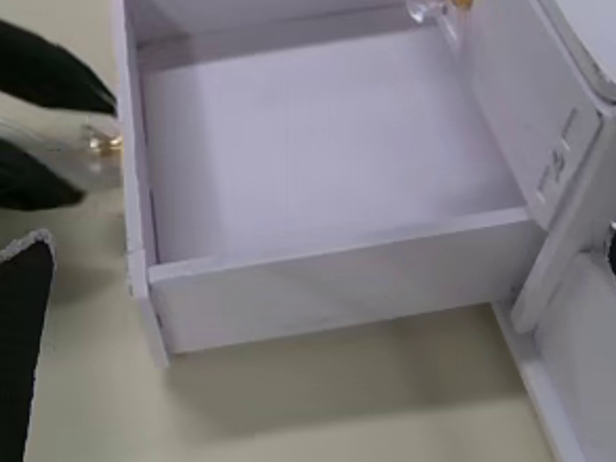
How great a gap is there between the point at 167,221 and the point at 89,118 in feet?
0.220

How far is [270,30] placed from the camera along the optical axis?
34.1 centimetres

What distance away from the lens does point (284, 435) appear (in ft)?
0.873

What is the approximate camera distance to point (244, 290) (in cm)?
24.4

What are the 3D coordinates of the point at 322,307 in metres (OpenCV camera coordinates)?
(0.005, 0.024, 0.263)

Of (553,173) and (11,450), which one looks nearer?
(11,450)

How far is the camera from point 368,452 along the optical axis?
264 millimetres

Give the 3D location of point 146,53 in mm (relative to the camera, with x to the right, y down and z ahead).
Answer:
(-66, -73, 333)

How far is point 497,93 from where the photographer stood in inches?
9.60

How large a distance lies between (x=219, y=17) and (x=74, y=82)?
67 mm

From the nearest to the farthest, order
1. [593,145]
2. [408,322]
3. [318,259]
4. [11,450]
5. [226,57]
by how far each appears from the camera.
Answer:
[11,450] < [593,145] < [318,259] < [408,322] < [226,57]

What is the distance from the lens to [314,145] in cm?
31.8

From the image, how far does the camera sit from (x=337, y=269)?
244mm

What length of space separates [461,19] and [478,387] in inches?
4.67

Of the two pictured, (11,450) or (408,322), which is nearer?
(11,450)

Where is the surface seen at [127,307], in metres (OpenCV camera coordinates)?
(-0.063, 0.026, 0.287)

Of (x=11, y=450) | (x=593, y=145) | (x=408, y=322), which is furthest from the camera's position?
(x=408, y=322)

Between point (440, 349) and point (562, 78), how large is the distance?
11.1 cm

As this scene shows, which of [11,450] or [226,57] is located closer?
[11,450]

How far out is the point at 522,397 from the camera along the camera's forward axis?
276mm

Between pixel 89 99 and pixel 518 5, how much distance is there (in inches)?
6.45

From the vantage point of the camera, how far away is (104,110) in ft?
1.020

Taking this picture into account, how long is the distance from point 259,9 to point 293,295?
0.449 feet
